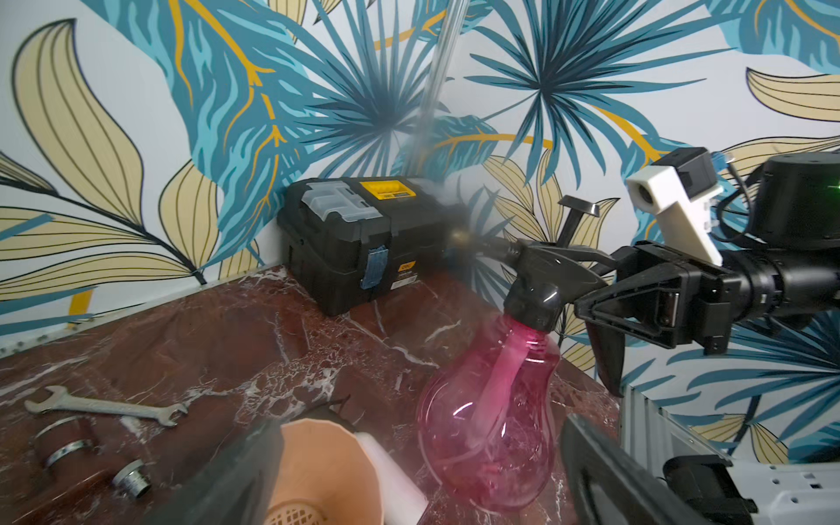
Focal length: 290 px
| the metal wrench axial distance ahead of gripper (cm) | 17.4 |
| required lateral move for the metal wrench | left |
